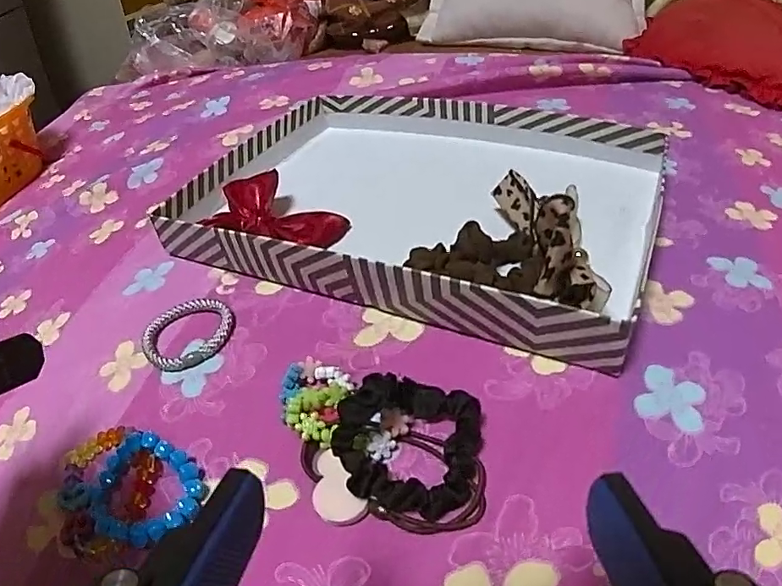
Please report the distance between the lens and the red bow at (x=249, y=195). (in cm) About 35.3 cm from the camera.
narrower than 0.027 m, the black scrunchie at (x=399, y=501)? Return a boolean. false
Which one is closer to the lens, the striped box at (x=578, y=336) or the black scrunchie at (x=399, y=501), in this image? The black scrunchie, it seems.
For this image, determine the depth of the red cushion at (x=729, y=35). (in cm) 53.4 cm or so.
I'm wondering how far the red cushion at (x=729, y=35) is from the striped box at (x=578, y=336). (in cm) Roughly 63.3 cm.
